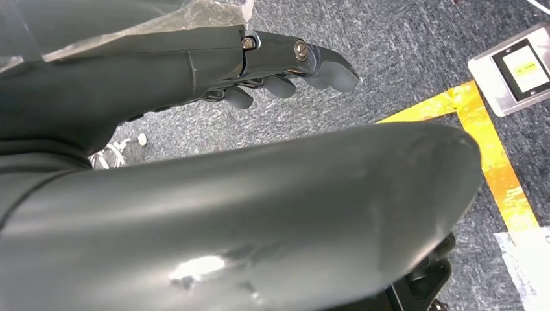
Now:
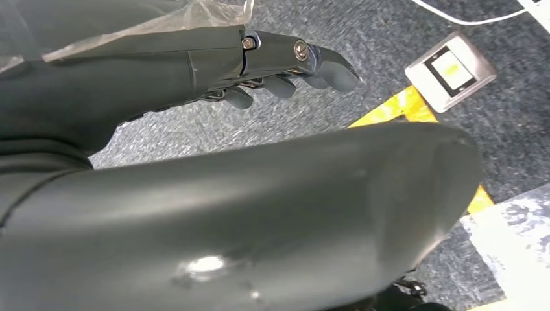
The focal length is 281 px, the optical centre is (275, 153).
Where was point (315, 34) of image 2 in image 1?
[371, 7]
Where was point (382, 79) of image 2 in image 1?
[439, 69]
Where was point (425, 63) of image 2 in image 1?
[493, 56]
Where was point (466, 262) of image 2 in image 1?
[491, 278]
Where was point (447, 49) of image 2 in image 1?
[527, 43]
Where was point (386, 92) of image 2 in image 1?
[440, 84]
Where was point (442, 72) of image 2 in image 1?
[512, 70]
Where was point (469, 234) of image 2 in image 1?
[503, 252]
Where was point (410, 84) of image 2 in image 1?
[470, 79]
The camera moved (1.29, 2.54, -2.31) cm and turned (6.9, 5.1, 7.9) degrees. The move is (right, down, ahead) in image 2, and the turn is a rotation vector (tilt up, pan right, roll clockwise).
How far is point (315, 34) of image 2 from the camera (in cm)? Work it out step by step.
Same point in image 1: (371, 7)
Lens distortion: small
Without the rotation = (371, 7) rotated by (-6.9, -5.1, -7.9) degrees = (323, 41)
Shift in x = 323 - 315 = 8 px, too small to triangulate
Depth ≈ 63.7 cm
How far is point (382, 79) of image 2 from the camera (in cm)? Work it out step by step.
Same point in image 1: (439, 69)
Lens distortion: small
Without the rotation = (439, 69) rotated by (-6.9, -5.1, -7.9) degrees = (393, 89)
Shift in x = 393 - 382 = 11 px
Pixels from centre = 393 - 275 = 118 px
Depth = (focal length · move right - pixels from centre · move ahead) / shift = (281 · 1.29 - 118 · (-2.31)) / 11 = (362.49 - (-272.58)) / 11 = 635.07 / 11 = 57.7 cm
